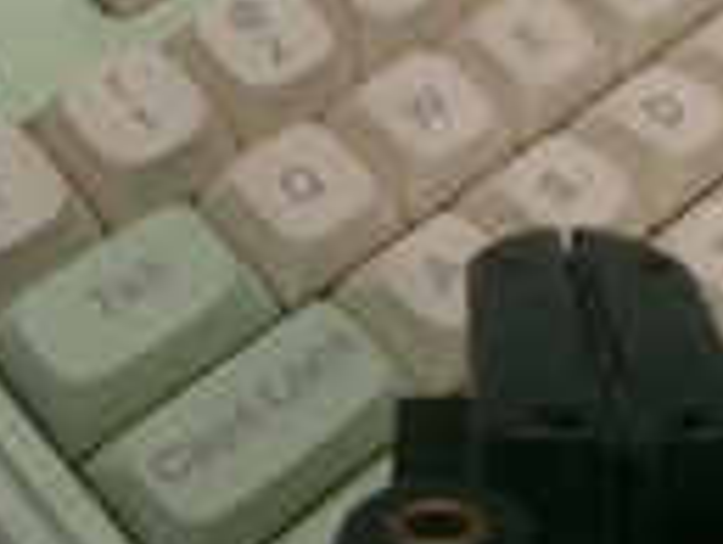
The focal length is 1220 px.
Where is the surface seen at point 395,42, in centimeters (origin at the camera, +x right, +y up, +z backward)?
(0.4, 2.9, -15.4)

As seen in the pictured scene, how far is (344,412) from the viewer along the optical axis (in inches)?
4.90

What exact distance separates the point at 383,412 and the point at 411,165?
1.25 inches

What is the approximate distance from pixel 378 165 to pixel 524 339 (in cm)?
6.3

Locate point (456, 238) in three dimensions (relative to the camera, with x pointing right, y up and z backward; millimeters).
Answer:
(11, 4, -138)

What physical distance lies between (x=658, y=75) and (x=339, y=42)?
0.134 ft

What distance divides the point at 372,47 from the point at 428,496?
0.090 m

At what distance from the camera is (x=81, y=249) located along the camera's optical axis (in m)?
0.136

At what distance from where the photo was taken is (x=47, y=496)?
0.123 meters

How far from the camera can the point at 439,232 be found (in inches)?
5.46

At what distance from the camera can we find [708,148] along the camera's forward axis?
148 mm

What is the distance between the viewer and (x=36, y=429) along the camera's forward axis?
12.7cm

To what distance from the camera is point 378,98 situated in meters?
0.147

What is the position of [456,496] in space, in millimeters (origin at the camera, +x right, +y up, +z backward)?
(6, -14, -74)

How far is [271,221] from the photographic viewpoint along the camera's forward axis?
0.136 metres

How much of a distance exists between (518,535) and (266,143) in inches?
3.19

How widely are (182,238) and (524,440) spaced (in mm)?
66

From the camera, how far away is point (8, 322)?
0.127 meters
